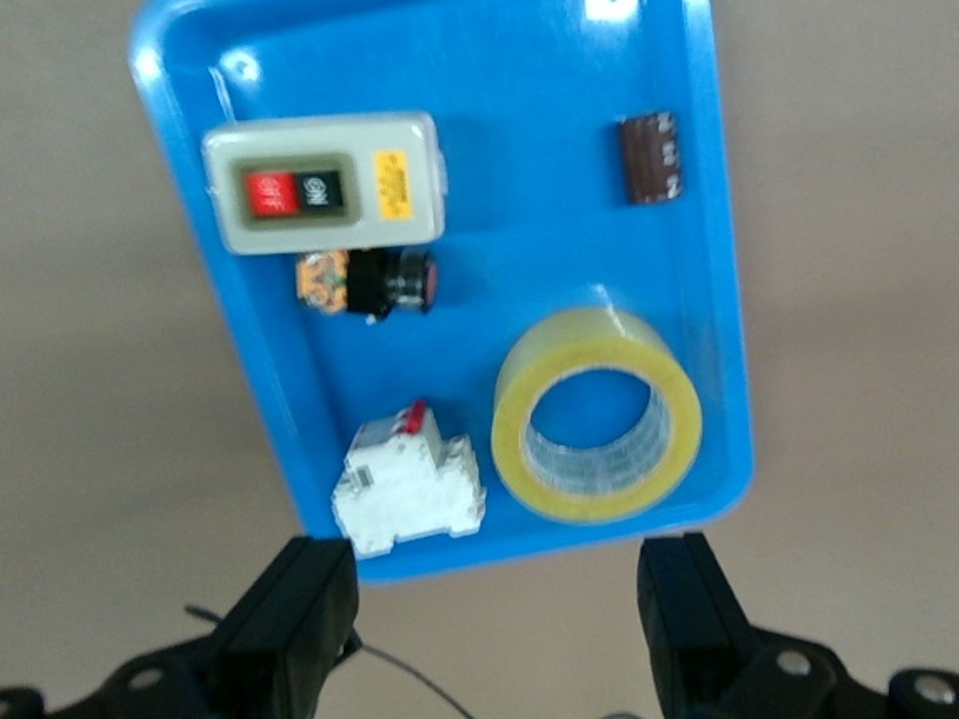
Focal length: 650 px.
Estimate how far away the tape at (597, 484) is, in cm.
36.2
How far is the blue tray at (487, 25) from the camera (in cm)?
32.6
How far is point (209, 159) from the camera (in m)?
0.281
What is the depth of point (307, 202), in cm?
28.8
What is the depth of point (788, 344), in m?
0.384
